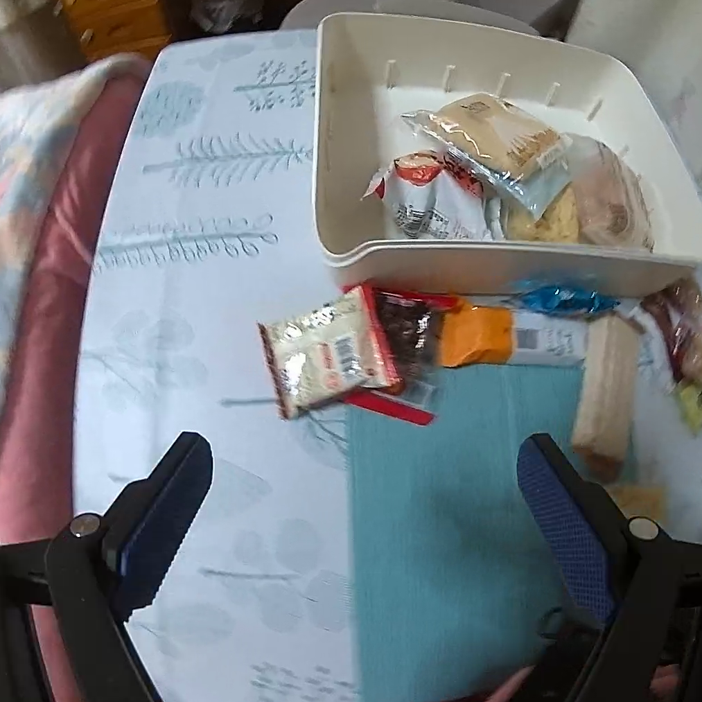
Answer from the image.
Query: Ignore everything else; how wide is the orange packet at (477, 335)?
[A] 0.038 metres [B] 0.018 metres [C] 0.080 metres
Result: [A] 0.038 metres
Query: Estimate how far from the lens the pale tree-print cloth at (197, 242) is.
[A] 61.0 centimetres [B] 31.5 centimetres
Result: [B] 31.5 centimetres
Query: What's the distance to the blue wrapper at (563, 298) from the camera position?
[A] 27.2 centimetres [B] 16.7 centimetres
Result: [A] 27.2 centimetres
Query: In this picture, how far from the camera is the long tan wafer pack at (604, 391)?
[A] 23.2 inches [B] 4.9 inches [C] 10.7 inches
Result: [C] 10.7 inches
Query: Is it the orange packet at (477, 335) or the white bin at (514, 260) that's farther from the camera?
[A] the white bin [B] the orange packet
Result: [B] the orange packet
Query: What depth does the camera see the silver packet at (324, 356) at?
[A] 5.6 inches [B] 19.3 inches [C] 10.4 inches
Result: [C] 10.4 inches
